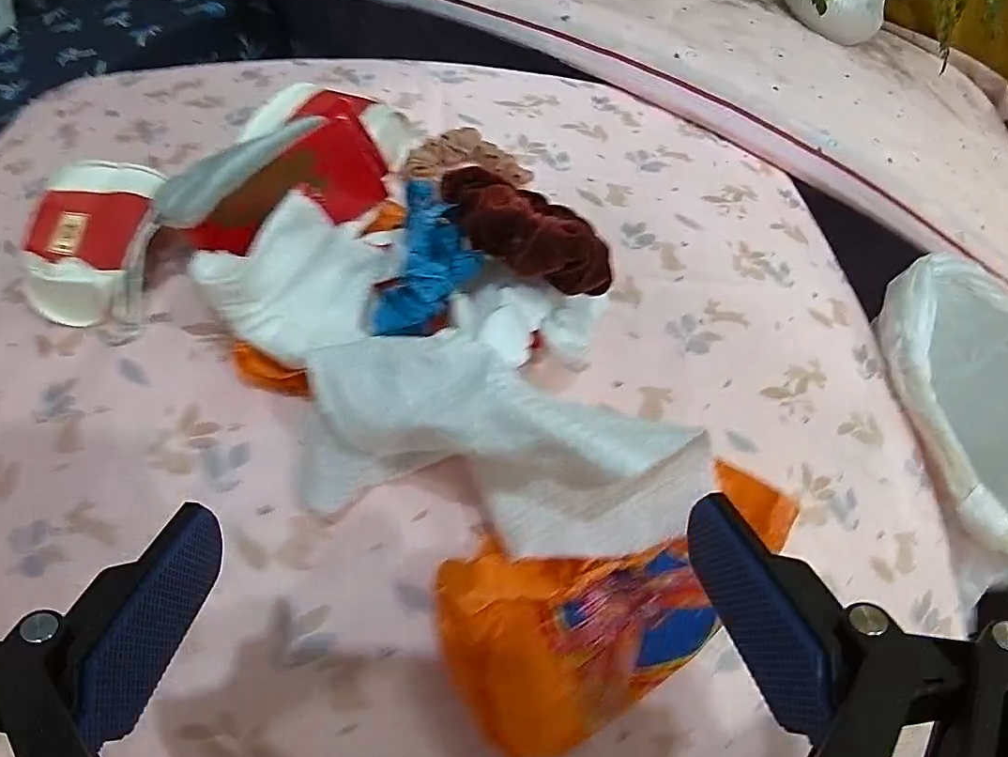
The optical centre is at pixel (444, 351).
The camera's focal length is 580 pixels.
pos of the dark red scrunchie relative to cam, x right, y down, z forward, in inches
(1.3, -1.6, 8.8)
so where's the blue scrap relative to the camera? x, y, z please, in inches, axes x right, y down, z forward.
(-0.4, -1.3, 9.9)
What is the position of the red-and-white paper cup in inches, measured from the camera along the axes x right, y down, z forward?
(-7.3, -1.9, 10.0)
Determine the 3D coordinates of the orange wrapper in the camera frame, defined as x right, y down, z forward, and express them in inches.
(1.7, 4.3, 7.1)
